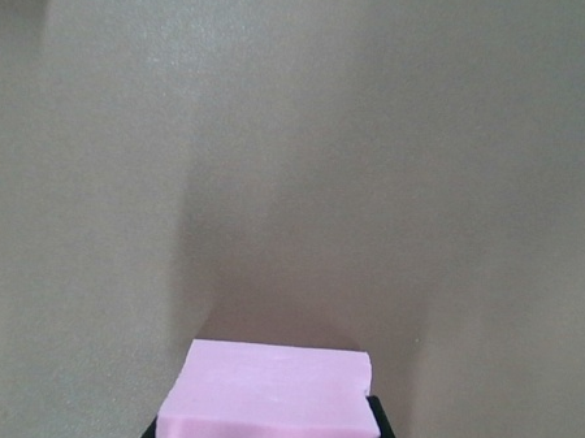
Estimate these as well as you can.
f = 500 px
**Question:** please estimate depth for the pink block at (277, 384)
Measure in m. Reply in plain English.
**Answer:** Relative to the camera, the pink block at (277, 384) sits at a depth of 0.145m.

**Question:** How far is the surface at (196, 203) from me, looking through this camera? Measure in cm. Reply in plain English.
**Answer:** The estimated depth of the surface at (196, 203) from the camera is 17.6cm.

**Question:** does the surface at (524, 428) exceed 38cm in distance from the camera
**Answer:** No

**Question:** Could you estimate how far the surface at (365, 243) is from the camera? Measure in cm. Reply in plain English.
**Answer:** The surface at (365, 243) appears at a camera distance of 17.9cm.

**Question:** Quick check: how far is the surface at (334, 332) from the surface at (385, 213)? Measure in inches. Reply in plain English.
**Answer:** A straight line from the surface at (334, 332) to the surface at (385, 213) would be 1.8in long.

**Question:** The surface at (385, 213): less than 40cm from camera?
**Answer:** Yes

